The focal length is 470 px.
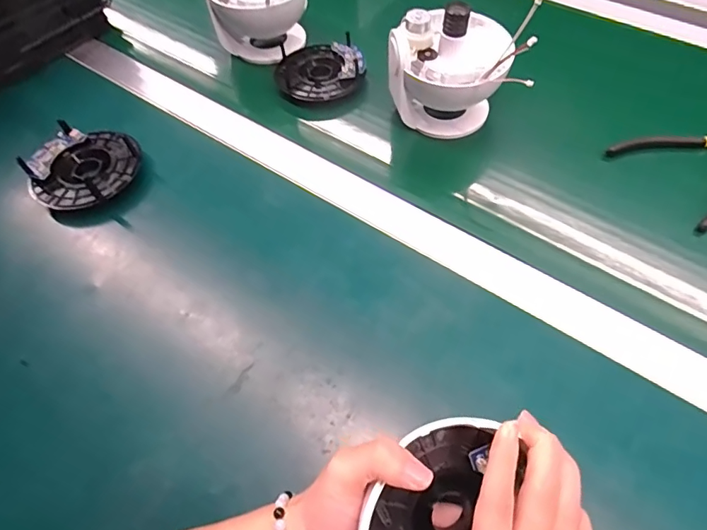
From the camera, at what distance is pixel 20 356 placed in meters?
0.383

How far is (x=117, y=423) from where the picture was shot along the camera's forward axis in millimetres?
354

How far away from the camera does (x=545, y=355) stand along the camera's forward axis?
347 mm

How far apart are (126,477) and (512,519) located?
25.6 centimetres

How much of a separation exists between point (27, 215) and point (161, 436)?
0.275m

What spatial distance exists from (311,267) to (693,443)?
1.005 feet

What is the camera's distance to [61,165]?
0.471 m

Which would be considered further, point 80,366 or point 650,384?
point 80,366

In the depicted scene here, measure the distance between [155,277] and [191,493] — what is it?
0.594ft

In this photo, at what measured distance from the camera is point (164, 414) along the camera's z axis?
354 mm

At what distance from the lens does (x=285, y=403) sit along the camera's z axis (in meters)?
0.346

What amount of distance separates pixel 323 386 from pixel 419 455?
0.354ft

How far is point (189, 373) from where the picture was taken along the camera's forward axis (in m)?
0.372

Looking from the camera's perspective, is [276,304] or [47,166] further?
[47,166]

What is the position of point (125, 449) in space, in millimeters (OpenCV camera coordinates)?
(-160, 130, 343)

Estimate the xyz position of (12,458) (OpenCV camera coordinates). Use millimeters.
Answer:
(-239, 136, 347)

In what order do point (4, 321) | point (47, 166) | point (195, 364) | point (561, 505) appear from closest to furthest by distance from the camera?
point (561, 505) < point (195, 364) < point (4, 321) < point (47, 166)

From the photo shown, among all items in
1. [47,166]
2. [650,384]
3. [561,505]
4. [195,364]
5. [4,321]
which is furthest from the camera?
[47,166]

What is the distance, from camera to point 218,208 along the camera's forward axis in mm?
455

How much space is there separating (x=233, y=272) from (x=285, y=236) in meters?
0.056

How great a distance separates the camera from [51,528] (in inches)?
12.57

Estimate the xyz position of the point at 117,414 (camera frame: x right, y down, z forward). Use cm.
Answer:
(-17.2, 11.0, 35.8)

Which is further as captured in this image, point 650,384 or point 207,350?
point 207,350
